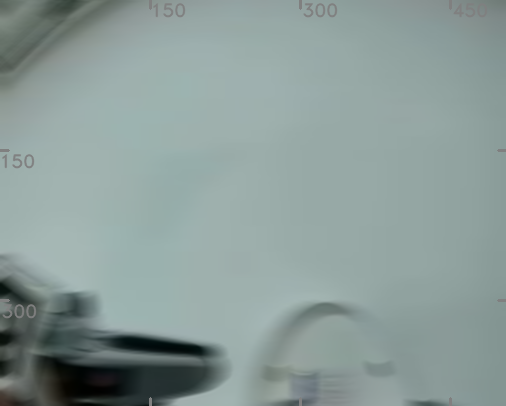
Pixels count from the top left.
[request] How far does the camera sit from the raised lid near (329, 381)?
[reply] In this image, the depth of the raised lid near (329, 381) is roughly 47.1 cm.
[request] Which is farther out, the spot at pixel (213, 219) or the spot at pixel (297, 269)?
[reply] Ranking the spot at pixel (213, 219) and the spot at pixel (297, 269) by depth, the farther comes out as the spot at pixel (213, 219).
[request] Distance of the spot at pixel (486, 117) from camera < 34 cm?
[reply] No
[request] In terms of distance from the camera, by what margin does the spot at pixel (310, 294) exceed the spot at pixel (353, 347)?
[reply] The difference in camera distance, the spot at pixel (310, 294) minus the spot at pixel (353, 347), is 12.3 cm.
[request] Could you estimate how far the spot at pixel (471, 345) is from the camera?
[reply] Seen from the camera, the spot at pixel (471, 345) lies at a depth of 41.8 cm.
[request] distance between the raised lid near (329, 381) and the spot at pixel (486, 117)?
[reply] The vector from the raised lid near (329, 381) to the spot at pixel (486, 117) has a length of 96.9 cm.
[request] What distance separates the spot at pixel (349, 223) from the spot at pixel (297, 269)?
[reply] The straight-line distance between the spot at pixel (349, 223) and the spot at pixel (297, 269) is 18.9 cm.
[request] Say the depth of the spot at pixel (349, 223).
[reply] The photo places the spot at pixel (349, 223) at a depth of 62.5 cm.
